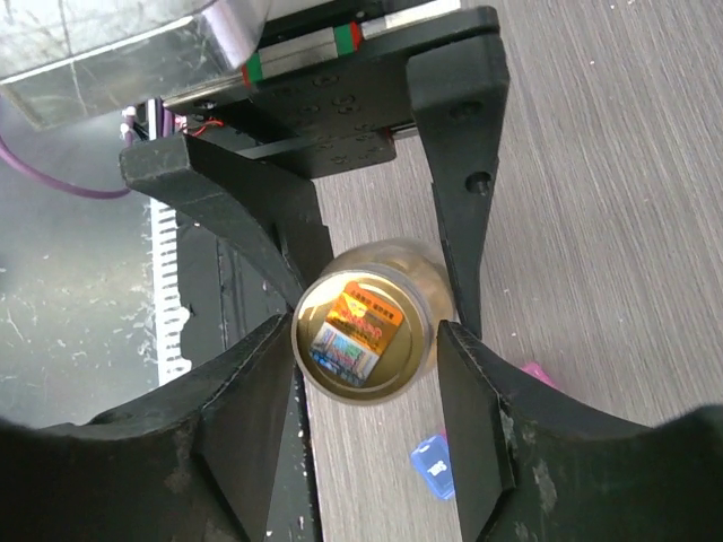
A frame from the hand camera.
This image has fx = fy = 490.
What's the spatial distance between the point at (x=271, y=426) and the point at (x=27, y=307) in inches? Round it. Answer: 19 in.
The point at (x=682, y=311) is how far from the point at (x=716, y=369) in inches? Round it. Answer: 2 in.
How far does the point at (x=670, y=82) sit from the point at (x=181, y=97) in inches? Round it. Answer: 16 in.
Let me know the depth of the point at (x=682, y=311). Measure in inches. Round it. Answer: 14 in.
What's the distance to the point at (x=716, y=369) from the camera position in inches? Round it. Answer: 13 in.
